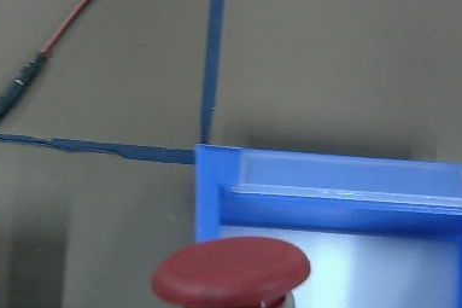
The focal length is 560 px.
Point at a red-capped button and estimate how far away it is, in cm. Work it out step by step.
Pixel: (237, 277)
Endpoints: (153, 278), (305, 278)
Apparent size = 305 - 153 = 152 px
True size ≈ 3.9 cm
Distance = focal length × true size / apparent size = 560 × 3.9 / 152 = 14.4 cm
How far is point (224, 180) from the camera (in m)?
0.328
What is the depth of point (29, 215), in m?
0.386
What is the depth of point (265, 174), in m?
0.336
